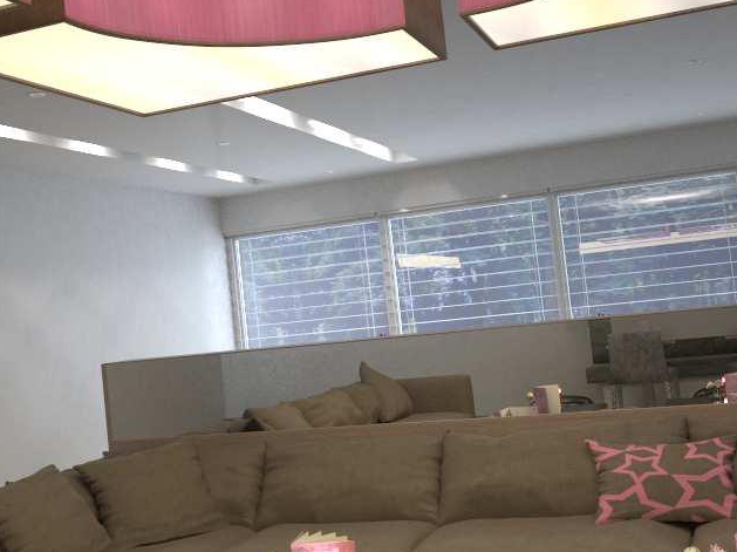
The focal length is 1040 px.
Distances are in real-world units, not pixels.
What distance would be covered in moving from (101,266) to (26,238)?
104 cm

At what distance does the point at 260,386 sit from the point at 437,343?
74 centimetres

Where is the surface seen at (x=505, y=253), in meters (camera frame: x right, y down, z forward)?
(1.37, -0.22, 10.46)

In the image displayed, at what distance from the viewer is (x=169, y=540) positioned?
353 centimetres

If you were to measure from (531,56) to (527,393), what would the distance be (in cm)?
297

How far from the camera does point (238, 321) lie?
11.3m

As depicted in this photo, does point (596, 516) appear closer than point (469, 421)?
Yes

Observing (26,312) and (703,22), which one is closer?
(703,22)

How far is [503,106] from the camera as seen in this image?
7626mm

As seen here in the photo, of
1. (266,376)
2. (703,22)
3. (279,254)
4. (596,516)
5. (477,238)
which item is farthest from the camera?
(279,254)

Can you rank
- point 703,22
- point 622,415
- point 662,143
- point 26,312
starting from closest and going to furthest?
point 622,415 → point 703,22 → point 26,312 → point 662,143

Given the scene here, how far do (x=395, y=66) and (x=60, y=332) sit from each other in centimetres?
563

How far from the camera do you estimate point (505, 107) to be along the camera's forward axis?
7.68 metres

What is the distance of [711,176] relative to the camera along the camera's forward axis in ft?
32.3

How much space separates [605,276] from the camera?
10.0m

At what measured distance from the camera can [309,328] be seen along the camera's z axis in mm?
11116

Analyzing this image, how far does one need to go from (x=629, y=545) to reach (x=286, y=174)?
736 centimetres

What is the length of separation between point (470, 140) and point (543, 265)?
1857 millimetres

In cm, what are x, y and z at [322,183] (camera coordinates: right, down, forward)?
(-48, -98, 1089)

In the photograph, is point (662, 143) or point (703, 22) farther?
point (662, 143)

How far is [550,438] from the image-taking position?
3430 millimetres

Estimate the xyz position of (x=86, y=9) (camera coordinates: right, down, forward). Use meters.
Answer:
(-0.71, -0.67, 2.57)

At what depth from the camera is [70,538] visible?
10.4 feet
